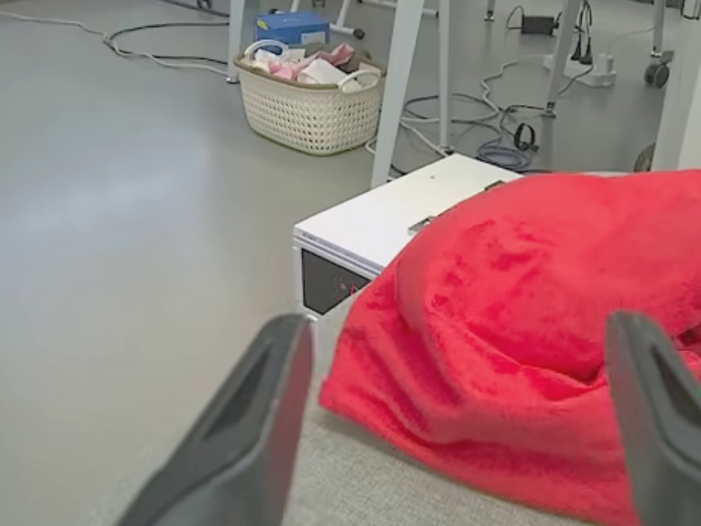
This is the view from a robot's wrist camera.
The point at (593, 195) is how far from the camera?
A: 58 centimeters
B: 39 centimeters
C: 88 centimeters
D: 132 centimeters
B
The point at (20, 517) is less than 200 centimeters from camera, true?
A: Yes
B: No
A
distance camera the point at (102, 291)
A: 112 centimeters
B: 175 centimeters
A
How far is the point at (108, 276) from me, looking through this camera?
A: 116 centimeters
B: 74 centimeters
C: 180 centimeters
A
The point at (354, 244) and the point at (636, 436): which is further from the camera?
A: the point at (636, 436)
B: the point at (354, 244)
B
What's the camera depth reading for the point at (110, 9)?
A: 1135 centimeters
B: 276 centimeters
C: 559 centimeters
D: 2304 centimeters
B
Measure the straight-line distance from the point at (593, 195) to the point at (354, 244).
A: 49 centimeters
B: 13 centimeters
C: 7 centimeters
D: 25 centimeters
A
